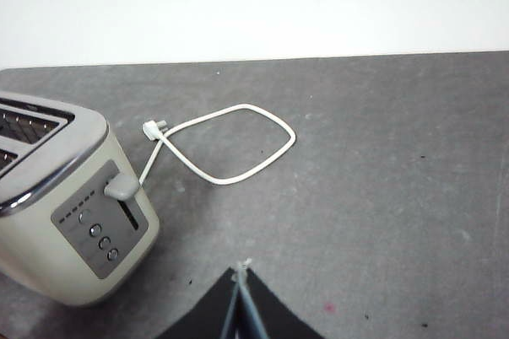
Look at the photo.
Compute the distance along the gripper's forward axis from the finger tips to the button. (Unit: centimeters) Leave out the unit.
23.1
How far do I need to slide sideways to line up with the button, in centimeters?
left 15.0
